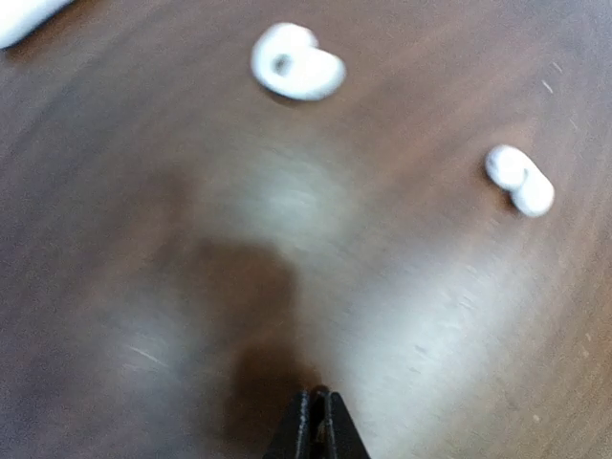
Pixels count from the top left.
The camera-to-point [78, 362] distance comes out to 3.4 inches.
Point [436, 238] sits 4.2 inches from the camera.
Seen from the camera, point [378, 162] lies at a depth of 4.1 inches.
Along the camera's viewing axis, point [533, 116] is 4.6 inches out.
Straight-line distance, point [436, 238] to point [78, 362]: 5.3 inches.
